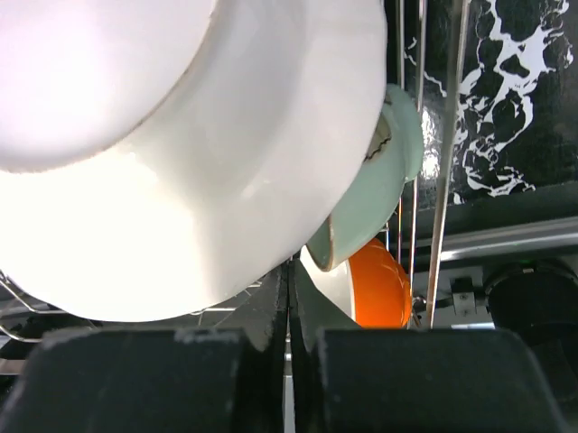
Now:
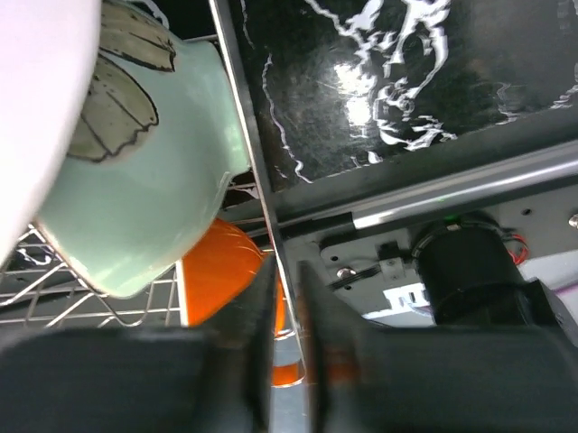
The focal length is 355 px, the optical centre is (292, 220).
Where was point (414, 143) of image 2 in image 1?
[496, 190]
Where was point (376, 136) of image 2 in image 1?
[462, 181]
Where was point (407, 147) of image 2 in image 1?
[490, 193]
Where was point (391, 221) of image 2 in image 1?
[468, 258]
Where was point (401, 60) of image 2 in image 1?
[491, 120]
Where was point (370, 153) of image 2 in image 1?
[456, 195]
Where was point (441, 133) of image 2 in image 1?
[523, 184]
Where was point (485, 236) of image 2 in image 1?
[561, 282]
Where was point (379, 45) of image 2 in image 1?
[475, 107]
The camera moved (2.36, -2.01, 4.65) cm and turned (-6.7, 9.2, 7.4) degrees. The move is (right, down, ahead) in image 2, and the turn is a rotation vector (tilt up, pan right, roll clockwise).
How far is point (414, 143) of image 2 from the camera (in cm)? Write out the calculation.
In image 1: (496, 190)
Lens distortion: small
With the camera's turn undone = (496, 190) rotated by (6.7, -9.2, -7.4) degrees = (422, 130)
Disparity in y = 130 - 143 = -13 px
Pixels from centre = 130 - 220 = -90 px
Depth = (focal length · move down - pixels from centre · move ahead) / disparity = (355 · (-2.01) - (-90) · 4.65) / (-13) = (-713.55 - (-418.5)) / (-13) = -295.05 / (-13) = 22.7 cm
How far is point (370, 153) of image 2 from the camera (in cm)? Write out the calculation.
In image 1: (456, 195)
Lens distortion: small
With the camera's turn undone = (456, 195) rotated by (6.7, -9.2, -7.4) degrees = (387, 139)
Disparity in x = 387 - 370 = 17 px
Pixels from centre = 387 - 292 = 95 px
Depth = (focal length · move right - pixels from centre · move ahead) / disparity = (355 · 2.36 - 95 · 4.65) / 17 = (837.8 - 441.75) / 17 = 396.05 / 17 = 23.3 cm
